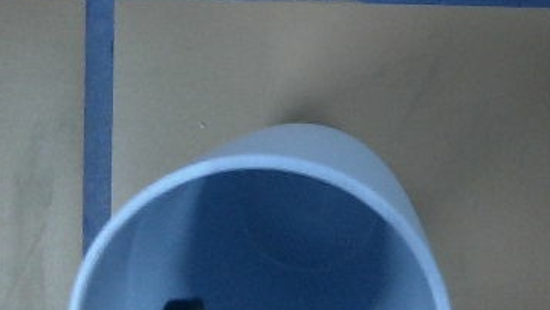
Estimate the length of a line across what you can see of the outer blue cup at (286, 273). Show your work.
Actual size ≈ 7.3 cm
Edges: (78, 273), (439, 273)
Size in the image = 439 - 78 = 361 px
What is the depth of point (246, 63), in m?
0.24
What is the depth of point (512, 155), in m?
0.24
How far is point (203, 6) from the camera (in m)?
0.24
